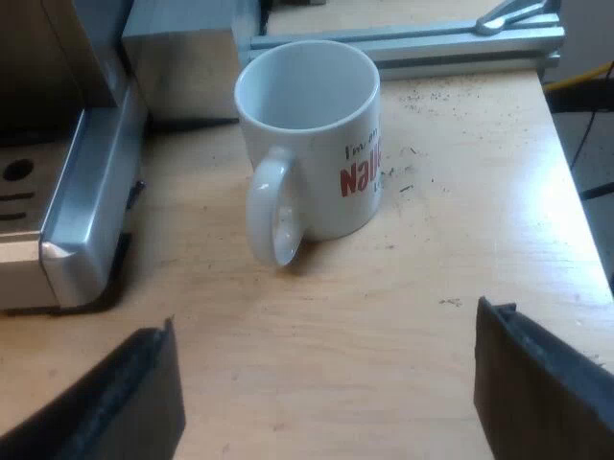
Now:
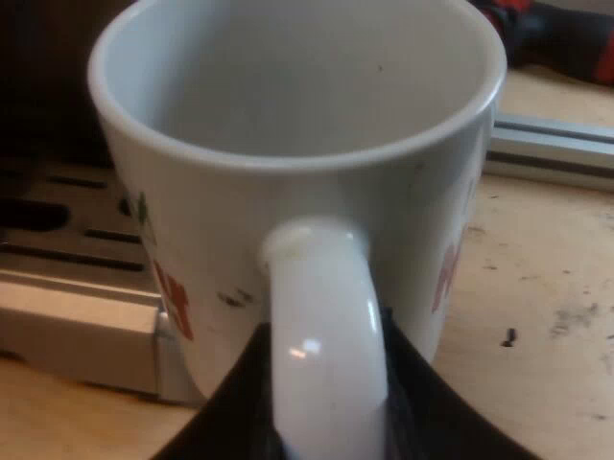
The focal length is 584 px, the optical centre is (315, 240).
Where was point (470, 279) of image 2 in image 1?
hidden
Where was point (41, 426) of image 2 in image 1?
out of view
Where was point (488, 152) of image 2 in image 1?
hidden
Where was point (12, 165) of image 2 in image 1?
out of view
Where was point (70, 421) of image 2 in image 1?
[4, 342]
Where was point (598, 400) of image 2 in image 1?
[392, 234]
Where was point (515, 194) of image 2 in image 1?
hidden
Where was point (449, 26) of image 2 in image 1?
out of view
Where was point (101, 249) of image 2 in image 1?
out of view
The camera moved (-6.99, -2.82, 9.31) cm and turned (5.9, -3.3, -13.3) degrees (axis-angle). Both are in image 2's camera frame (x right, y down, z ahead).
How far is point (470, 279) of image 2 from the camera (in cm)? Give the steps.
Same point in image 1: hidden, so can't triangulate
Estimated depth ≈ 34.3 cm
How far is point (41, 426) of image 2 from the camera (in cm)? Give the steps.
Same point in image 1: out of view, so can't triangulate
Estimated depth ≈ 27.8 cm
